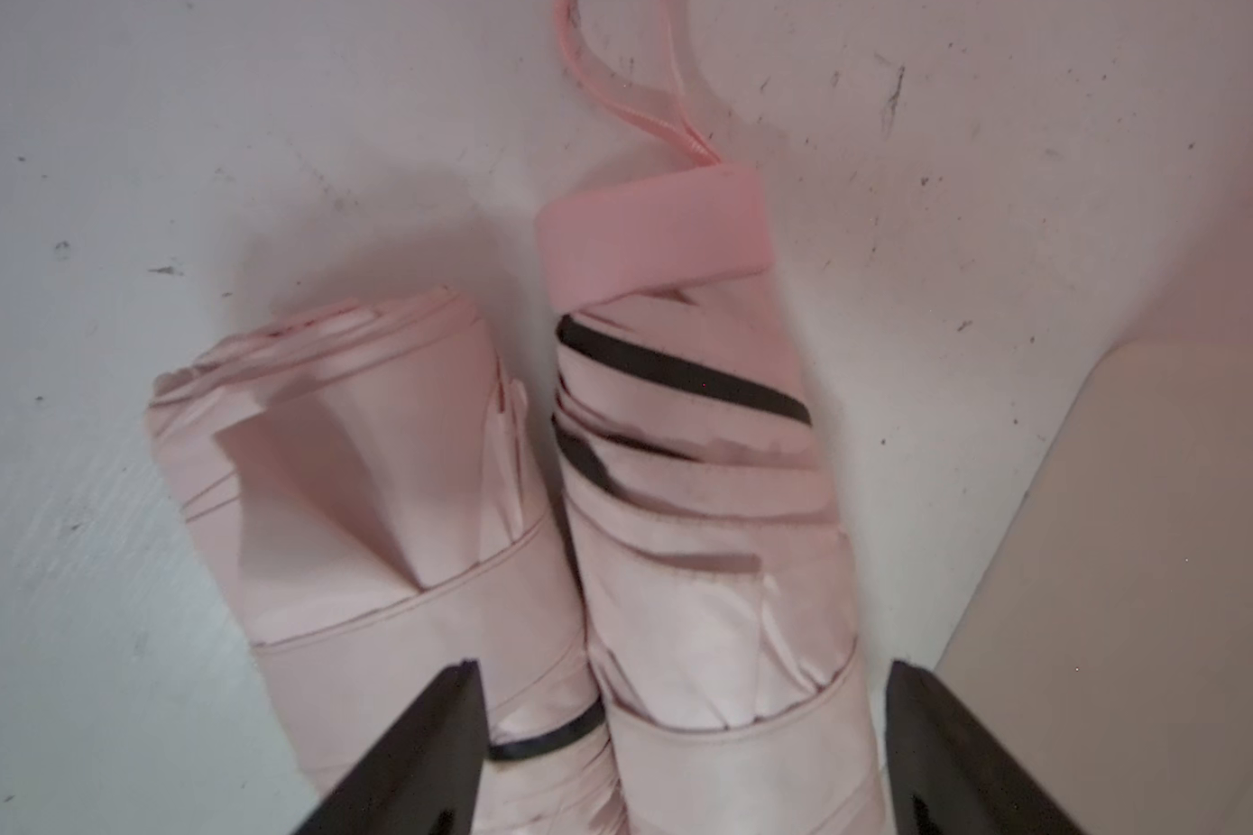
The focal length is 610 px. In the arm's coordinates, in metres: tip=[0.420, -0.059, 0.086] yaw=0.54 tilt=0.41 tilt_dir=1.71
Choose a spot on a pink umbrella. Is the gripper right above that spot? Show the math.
Pink umbrella: at (697, 484)
Where the gripper would land: (655, 603)
Offset right in the image ≈ 0.009 m
Offset up in the image ≈ 0.023 m
Image right, in the arm's axes = (cos(yaw), sin(yaw)) = (cos(0.54), sin(0.54)) = (0.858, 0.514)
Image up, in the arm's axes = (-sin(yaw), cos(yaw)) = (-0.514, 0.858)
Move = offset right × image right + offset up × image up = 0.009 × (0.858, 0.514) + 0.023 × (-0.514, 0.858) = (-0.004, 0.024) m
New position = tip + move = (0.420, -0.059) + (-0.004, 0.024) = (0.416, -0.035) m
Distance to move = √((-0.004)² + 0.024²) = 0.024 m
Lined up (within 0.02 m)? 0.024 ≥ 0.02, so no
